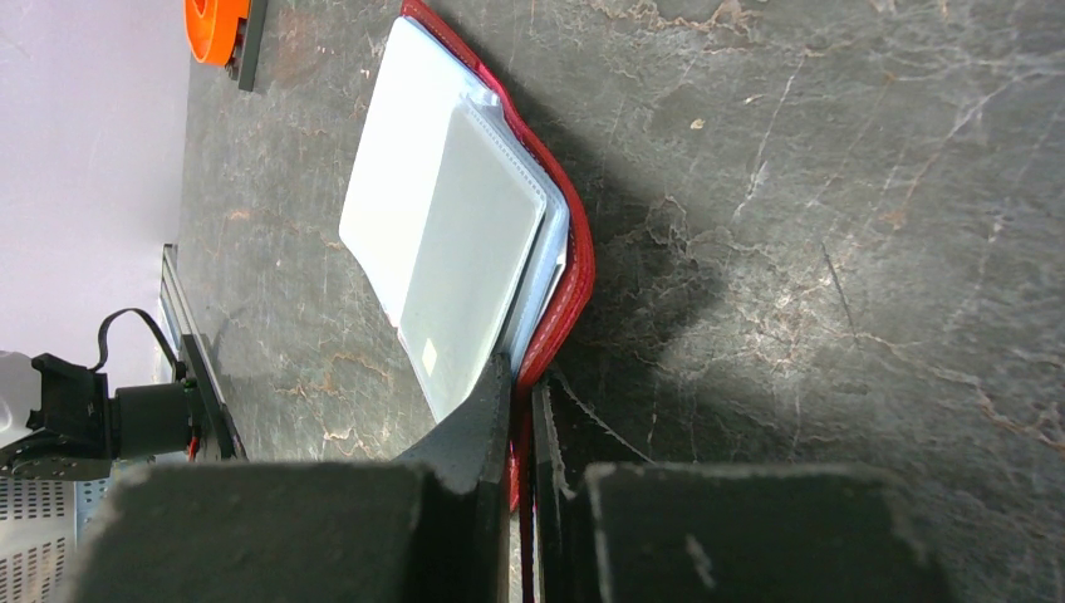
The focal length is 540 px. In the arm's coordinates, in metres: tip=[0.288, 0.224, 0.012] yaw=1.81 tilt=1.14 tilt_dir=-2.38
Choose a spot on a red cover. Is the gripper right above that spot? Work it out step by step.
Red cover: pixel (570, 295)
Where the gripper would land: (546, 362)
Offset right in the picture ~ 0.029 m
Offset up in the picture ~ 0.018 m
Picture right, in the arm's axes = (cos(yaw), sin(yaw)) = (cos(1.81), sin(1.81)) = (-0.237, 0.972)
Picture up, in the arm's axes = (-sin(yaw), cos(yaw)) = (-0.972, -0.237)
Move = offset right * picture right + offset up * picture up = 0.029 * (-0.237, 0.972) + 0.018 * (-0.972, -0.237) = (-0.024, 0.024) m
Target = tip + move = (0.288, 0.224) + (-0.024, 0.024) = (0.264, 0.248) m
Distance to move = sqrt((-0.024)**2 + 0.024**2) = 0.034 m
Lined up (within 0.02 m)? 0.034 >= 0.02, so no
